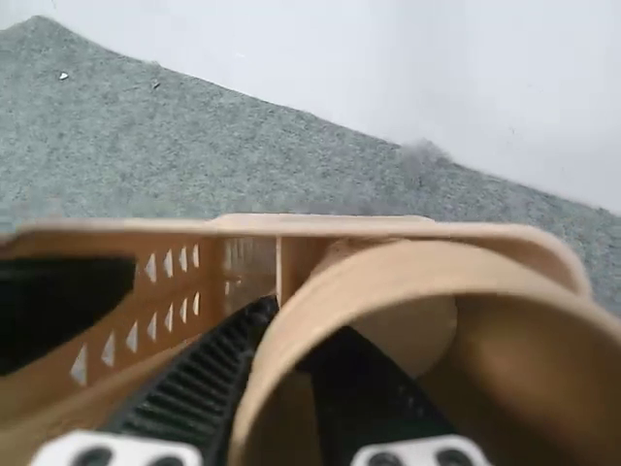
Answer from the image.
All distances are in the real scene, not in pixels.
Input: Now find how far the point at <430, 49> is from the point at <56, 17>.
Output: around 34.6 cm
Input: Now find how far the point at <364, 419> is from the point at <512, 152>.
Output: around 26.8 cm
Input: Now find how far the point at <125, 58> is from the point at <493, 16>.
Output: around 29.7 cm
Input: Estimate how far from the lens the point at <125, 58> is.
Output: around 38.6 cm
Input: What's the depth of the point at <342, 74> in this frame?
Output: around 32.1 cm
